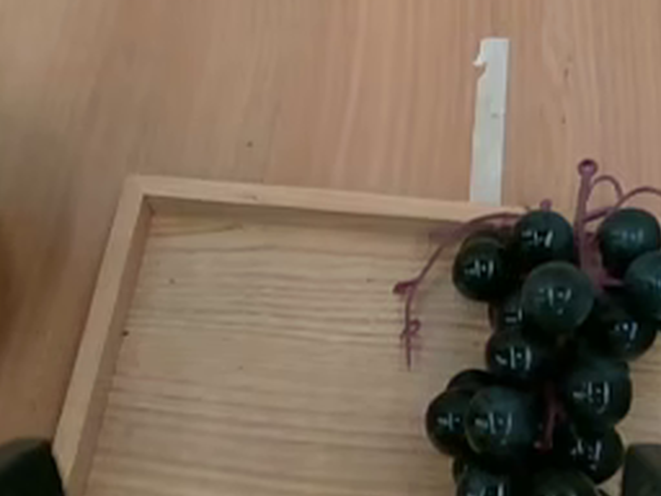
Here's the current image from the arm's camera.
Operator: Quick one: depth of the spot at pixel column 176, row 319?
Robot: Roughly 36.2 centimetres
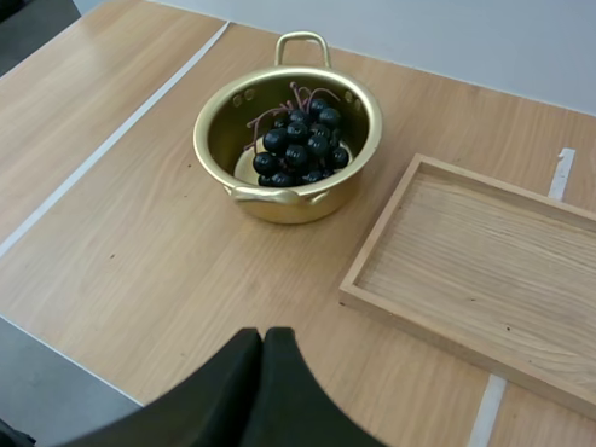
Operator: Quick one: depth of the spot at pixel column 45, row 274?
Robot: Roughly 43.3 centimetres
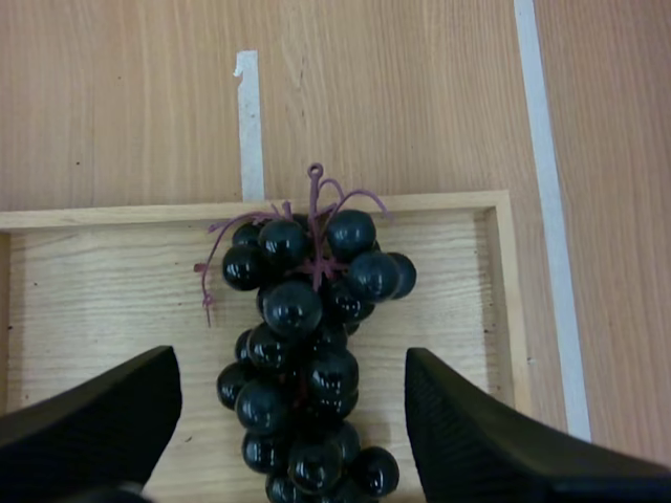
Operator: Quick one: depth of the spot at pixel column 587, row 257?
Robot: Roughly 22.2 centimetres
